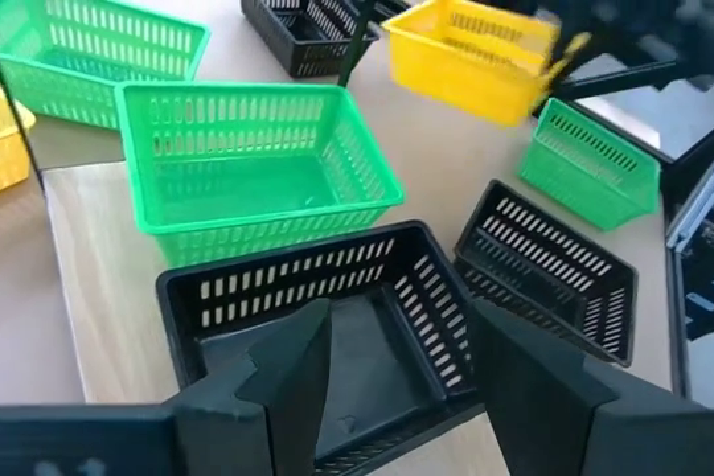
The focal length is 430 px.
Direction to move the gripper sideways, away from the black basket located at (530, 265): left.
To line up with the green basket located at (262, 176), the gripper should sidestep left.
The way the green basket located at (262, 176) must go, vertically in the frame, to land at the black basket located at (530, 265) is down.
